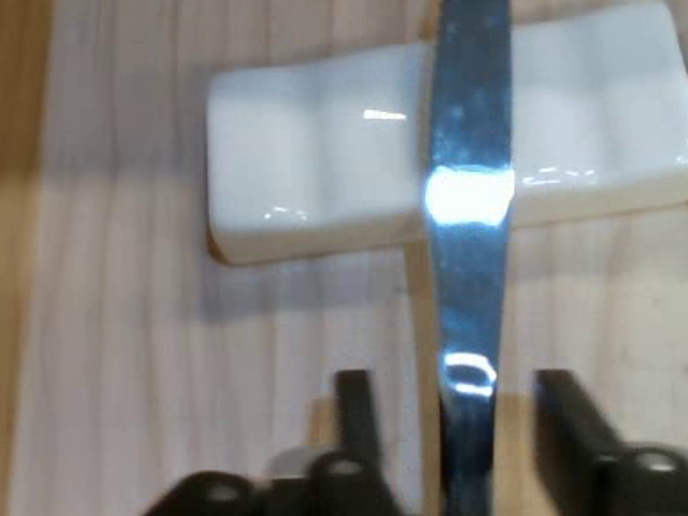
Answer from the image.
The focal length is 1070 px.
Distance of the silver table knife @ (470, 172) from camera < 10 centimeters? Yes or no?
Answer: No.
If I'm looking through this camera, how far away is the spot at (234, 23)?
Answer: 26.9 centimeters.
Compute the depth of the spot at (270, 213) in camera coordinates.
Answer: 23.4 centimeters.
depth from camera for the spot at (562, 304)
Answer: 24.3 centimeters.
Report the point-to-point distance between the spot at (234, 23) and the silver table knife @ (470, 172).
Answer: 7.9 centimeters.
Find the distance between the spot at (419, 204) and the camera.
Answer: 23.4 centimeters.
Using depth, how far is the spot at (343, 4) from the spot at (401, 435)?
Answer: 10.7 centimeters.
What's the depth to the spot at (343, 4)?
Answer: 26.8 centimeters.
